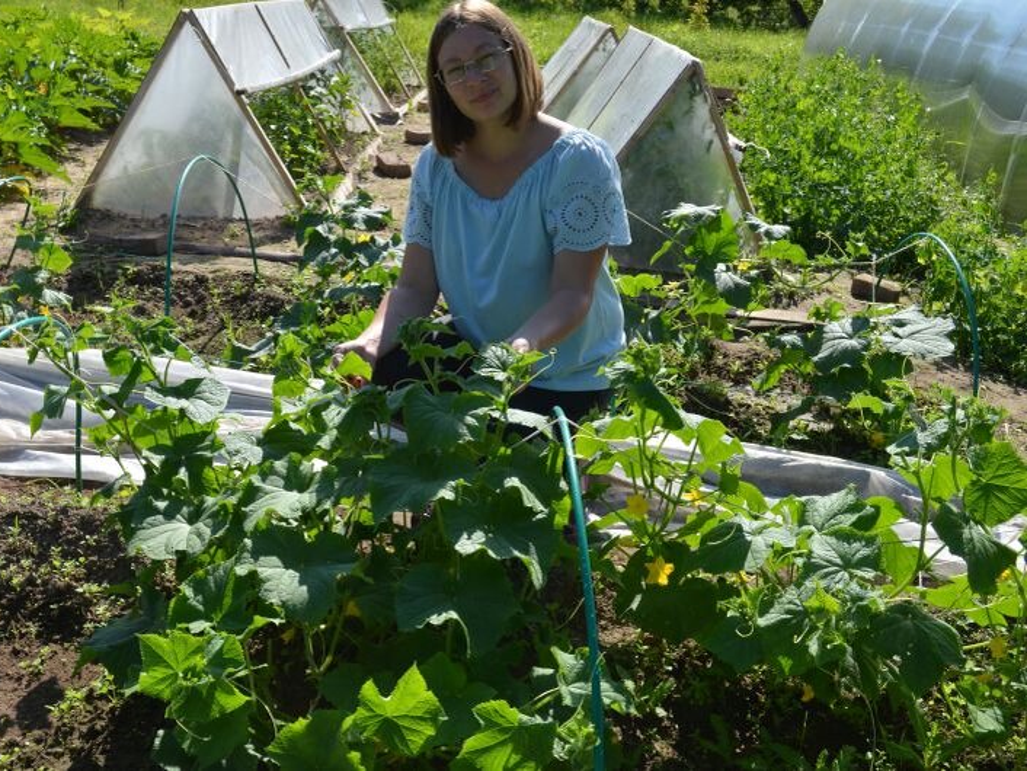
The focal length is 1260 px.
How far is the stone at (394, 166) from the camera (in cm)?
776.6
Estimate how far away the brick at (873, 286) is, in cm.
568.8
